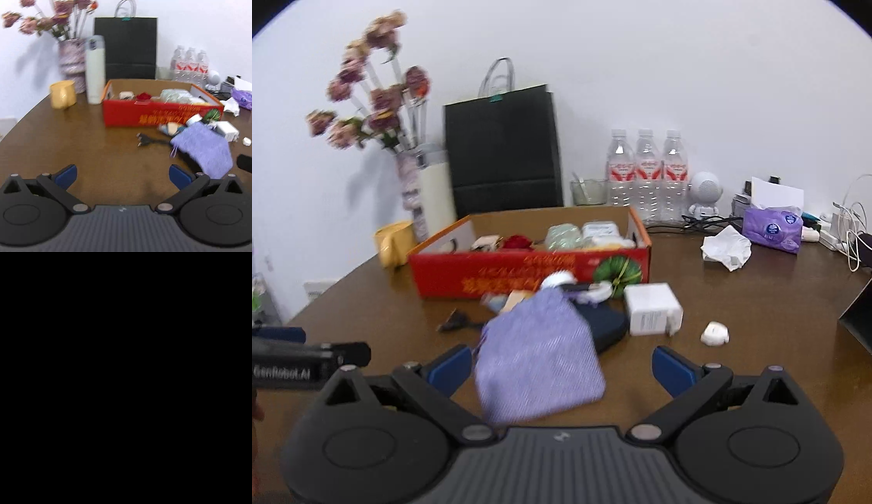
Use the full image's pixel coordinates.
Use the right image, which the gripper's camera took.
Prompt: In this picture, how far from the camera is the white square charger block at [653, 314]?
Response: About 28.5 cm

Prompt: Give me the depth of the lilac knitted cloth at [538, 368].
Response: About 22.2 cm

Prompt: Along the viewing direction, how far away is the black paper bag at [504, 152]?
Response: About 55.4 cm

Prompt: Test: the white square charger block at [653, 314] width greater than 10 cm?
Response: No

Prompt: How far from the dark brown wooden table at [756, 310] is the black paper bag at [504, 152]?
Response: About 54.2 cm

